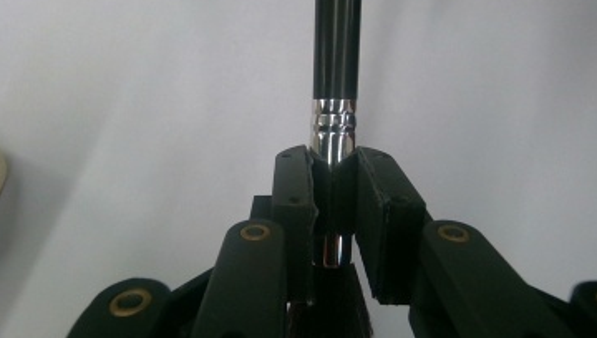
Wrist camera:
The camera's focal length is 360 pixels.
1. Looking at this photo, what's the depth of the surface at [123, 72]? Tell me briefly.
From the lens, the surface at [123, 72] is about 20.0 centimetres away.
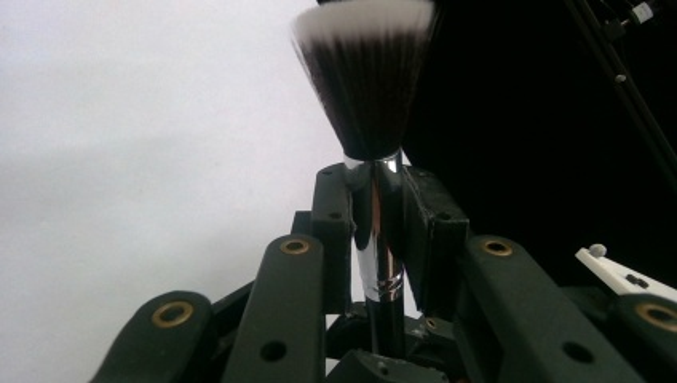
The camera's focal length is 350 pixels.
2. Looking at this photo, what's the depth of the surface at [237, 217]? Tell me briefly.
From the lens, the surface at [237, 217] is about 21.9 centimetres away.
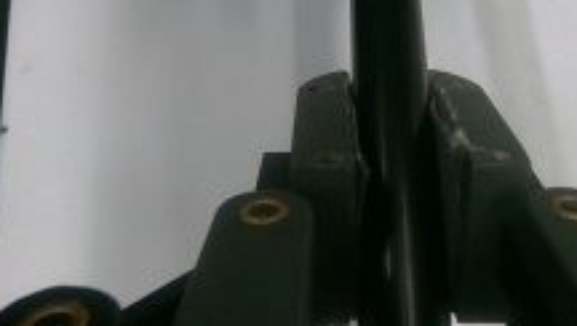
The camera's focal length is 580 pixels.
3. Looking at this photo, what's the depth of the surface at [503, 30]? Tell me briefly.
From the lens, the surface at [503, 30] is about 16.1 centimetres away.
